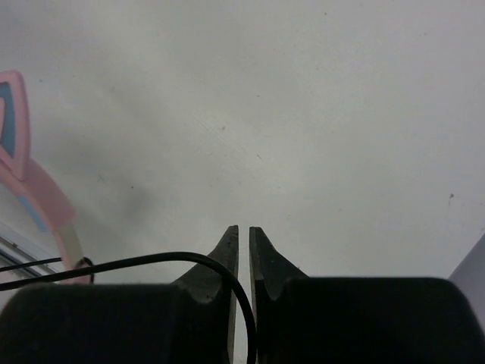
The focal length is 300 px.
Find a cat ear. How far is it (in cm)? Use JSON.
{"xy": [14, 108], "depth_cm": 14.2}
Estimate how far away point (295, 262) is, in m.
0.451
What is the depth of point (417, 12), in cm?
43.6
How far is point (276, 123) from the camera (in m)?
0.413
